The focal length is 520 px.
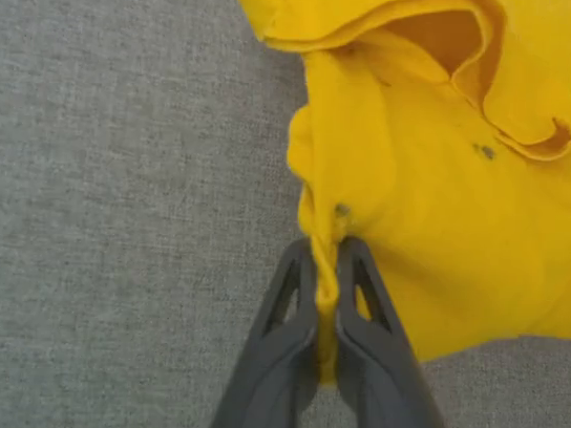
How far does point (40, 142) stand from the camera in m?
0.16

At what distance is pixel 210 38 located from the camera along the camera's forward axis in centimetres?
18.0

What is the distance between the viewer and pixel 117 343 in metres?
0.16

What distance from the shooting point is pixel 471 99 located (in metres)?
0.16

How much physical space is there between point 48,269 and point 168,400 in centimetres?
5.0

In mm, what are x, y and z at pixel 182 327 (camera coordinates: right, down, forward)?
(-30, 34, 163)

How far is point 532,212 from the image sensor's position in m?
0.15

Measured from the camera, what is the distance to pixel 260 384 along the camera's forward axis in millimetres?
72

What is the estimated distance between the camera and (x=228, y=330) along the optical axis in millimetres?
168

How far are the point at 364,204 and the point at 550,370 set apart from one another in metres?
0.15

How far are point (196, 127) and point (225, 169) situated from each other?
0.02 metres

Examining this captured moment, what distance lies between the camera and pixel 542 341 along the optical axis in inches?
8.18

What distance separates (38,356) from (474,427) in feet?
0.49

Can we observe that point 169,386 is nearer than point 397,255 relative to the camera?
No

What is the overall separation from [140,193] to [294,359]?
0.10 metres

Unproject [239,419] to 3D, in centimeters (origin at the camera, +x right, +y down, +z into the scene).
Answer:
(-0.5, 2.5, 6.7)

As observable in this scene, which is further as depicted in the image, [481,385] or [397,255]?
[481,385]

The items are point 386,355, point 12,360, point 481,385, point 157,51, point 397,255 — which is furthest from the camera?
point 481,385

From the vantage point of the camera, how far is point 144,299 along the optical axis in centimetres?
16.1

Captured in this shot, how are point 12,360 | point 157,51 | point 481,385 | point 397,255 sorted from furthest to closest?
1. point 481,385
2. point 157,51
3. point 12,360
4. point 397,255

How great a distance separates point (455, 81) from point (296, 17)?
0.178 ft

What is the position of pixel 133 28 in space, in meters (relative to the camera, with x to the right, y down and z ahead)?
(-0.049, -0.061, 0.173)

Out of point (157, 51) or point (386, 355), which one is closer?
point (386, 355)
